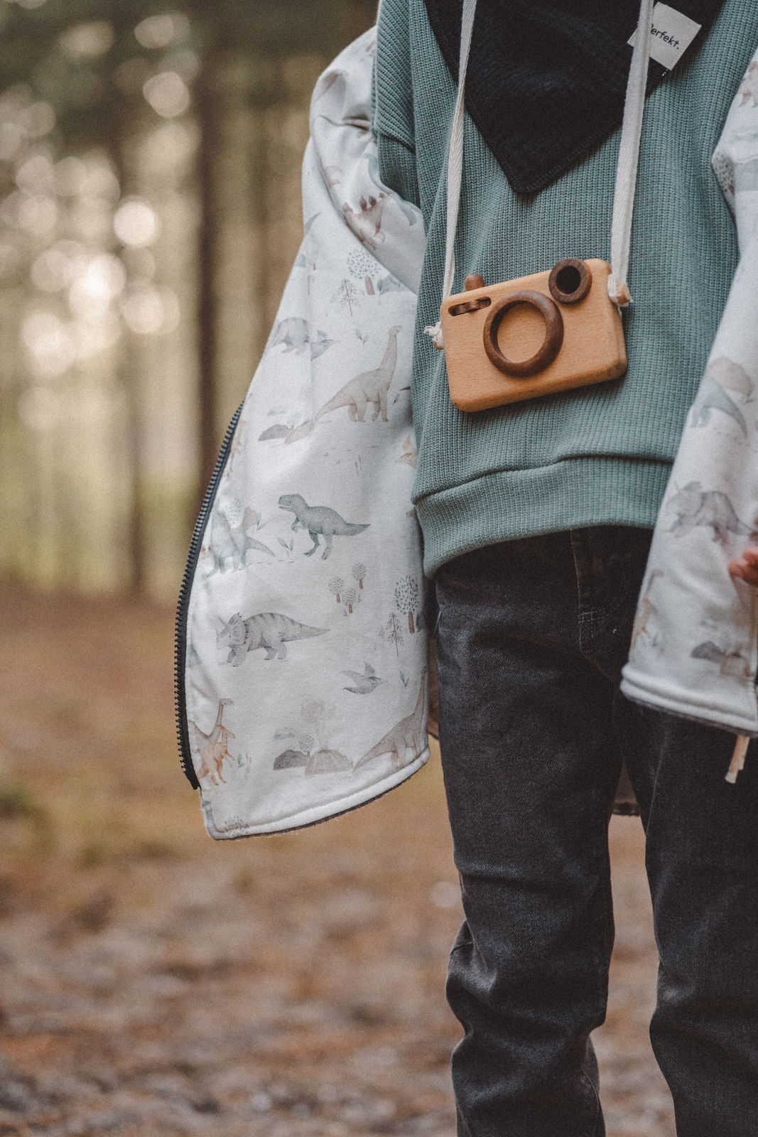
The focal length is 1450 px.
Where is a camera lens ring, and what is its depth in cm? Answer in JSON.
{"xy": [547, 342], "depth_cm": 80.8}
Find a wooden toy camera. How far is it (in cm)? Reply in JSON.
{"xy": [531, 335], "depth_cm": 82.0}
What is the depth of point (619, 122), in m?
0.829
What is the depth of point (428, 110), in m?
0.898
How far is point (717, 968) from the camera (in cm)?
79.4
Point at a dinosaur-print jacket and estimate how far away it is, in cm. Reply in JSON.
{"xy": [314, 516], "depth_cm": 89.6}
